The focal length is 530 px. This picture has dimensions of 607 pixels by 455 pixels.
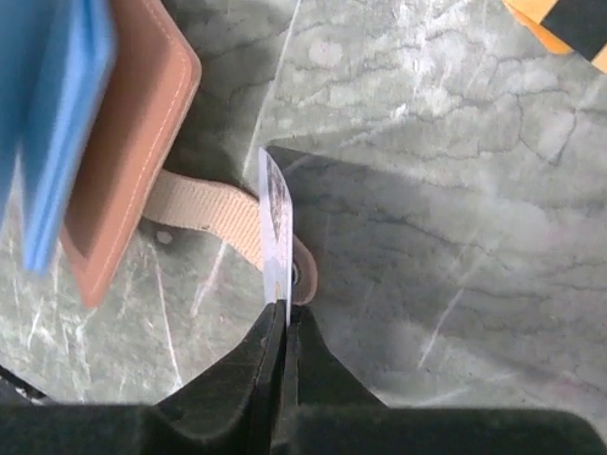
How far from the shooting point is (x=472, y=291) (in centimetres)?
14.0

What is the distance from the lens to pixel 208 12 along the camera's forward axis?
0.159 metres

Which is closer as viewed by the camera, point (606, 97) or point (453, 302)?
point (606, 97)

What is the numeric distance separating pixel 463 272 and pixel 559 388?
0.127 ft

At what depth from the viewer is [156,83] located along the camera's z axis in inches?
5.59

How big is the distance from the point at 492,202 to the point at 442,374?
0.055 m

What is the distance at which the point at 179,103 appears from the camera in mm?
139

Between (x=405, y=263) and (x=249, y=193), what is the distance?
5.6 cm

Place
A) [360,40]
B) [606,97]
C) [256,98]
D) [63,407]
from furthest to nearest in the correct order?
1. [256,98]
2. [360,40]
3. [606,97]
4. [63,407]

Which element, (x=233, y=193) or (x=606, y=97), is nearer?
(x=606, y=97)

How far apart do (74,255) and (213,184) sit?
6.3cm

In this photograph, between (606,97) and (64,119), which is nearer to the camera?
(606,97)

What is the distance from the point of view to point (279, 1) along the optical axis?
5.71 inches

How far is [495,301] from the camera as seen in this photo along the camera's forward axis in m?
0.138

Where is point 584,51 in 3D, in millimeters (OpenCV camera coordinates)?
(55, -34, 103)

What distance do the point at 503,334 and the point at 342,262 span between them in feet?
0.164

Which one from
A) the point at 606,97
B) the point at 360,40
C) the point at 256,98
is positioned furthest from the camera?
the point at 256,98

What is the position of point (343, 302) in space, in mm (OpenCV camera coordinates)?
(13, 24, 165)

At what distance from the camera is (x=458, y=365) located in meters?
0.150

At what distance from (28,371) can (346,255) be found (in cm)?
24.9

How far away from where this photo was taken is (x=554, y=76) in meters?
0.114

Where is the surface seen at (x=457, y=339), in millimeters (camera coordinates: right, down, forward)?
(43, 31, 147)

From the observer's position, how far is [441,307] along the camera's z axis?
0.147 meters
